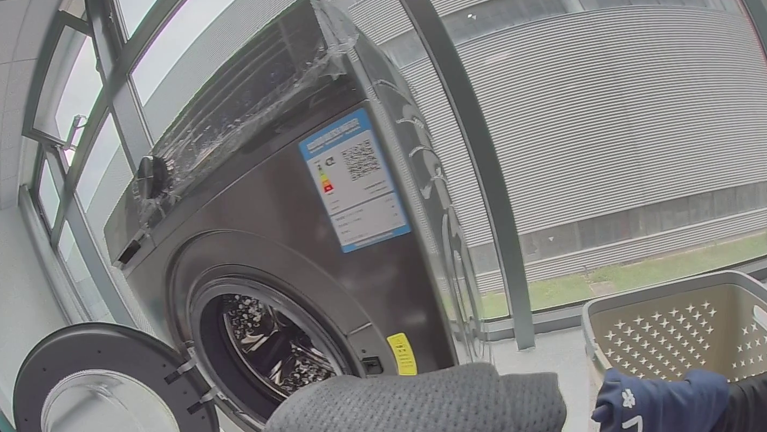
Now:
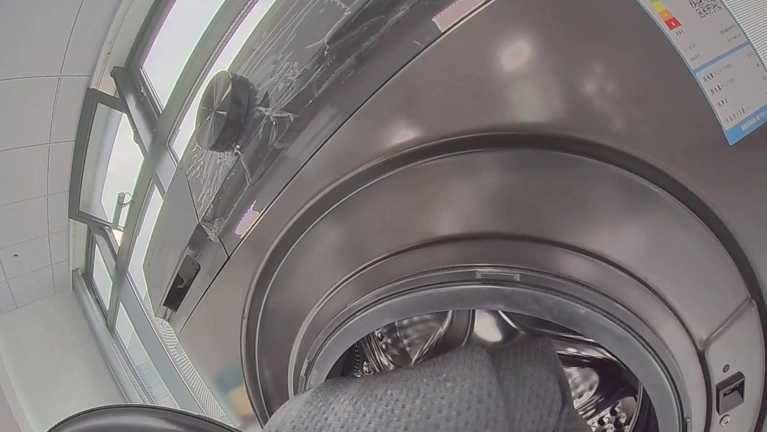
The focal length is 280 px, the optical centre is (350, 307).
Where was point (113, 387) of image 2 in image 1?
[54, 305]
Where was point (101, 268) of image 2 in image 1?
[49, 185]
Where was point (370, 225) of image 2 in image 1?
[212, 252]
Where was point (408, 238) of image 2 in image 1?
[226, 261]
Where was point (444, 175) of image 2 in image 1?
[234, 242]
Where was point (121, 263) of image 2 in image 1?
[70, 183]
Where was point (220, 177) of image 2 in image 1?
[150, 210]
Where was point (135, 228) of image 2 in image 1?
[87, 150]
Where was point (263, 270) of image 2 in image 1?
[172, 258]
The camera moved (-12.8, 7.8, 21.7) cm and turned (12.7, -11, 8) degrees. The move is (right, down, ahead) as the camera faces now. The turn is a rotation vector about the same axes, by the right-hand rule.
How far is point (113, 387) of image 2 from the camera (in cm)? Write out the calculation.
In image 1: (54, 305)
Lens distortion: too large to triangulate
Depth ≈ 281.0 cm
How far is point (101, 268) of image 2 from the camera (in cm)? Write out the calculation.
In image 1: (49, 185)
Lens distortion: too large to triangulate
Depth ≈ 254.0 cm
